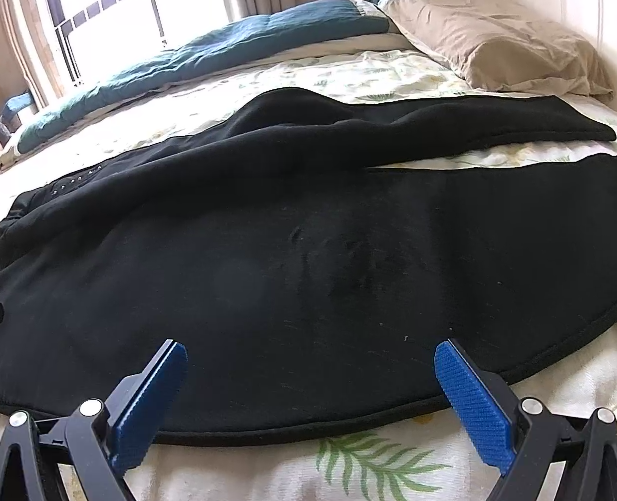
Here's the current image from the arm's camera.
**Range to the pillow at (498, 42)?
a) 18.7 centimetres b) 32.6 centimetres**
b

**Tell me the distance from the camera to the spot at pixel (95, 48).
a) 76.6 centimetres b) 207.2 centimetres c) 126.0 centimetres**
c

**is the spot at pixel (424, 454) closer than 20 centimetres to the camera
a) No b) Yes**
b

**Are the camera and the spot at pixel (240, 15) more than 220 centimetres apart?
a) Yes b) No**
b

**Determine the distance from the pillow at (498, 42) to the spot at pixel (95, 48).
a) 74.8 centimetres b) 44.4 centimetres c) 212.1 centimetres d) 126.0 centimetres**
c

